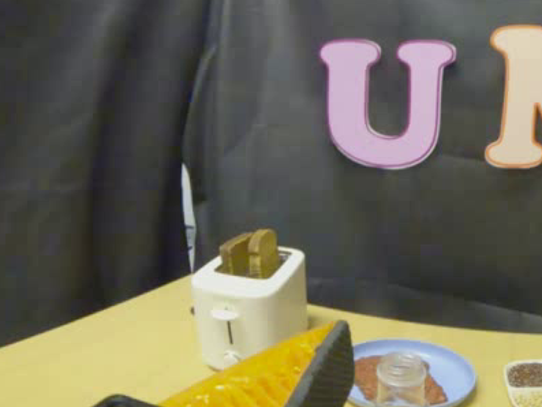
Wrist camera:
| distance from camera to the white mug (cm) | no white mug in view |
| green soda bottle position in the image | not in view |
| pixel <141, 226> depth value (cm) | 106.4 |
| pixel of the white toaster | <249, 305> |
